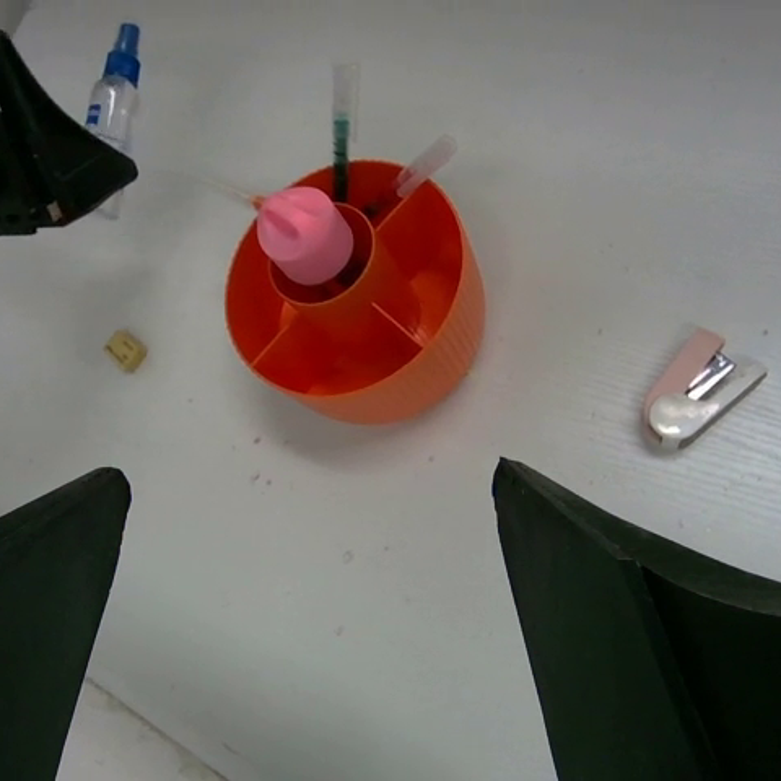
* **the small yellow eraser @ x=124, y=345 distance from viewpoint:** 52.5 cm.
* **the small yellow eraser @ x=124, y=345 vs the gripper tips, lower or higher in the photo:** Higher.
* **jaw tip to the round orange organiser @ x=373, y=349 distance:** 25.1 cm.
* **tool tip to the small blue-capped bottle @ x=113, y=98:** 36.3 cm.
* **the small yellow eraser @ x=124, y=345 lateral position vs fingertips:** Left 16.3 cm.
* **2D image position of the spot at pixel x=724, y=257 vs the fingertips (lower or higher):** Higher.
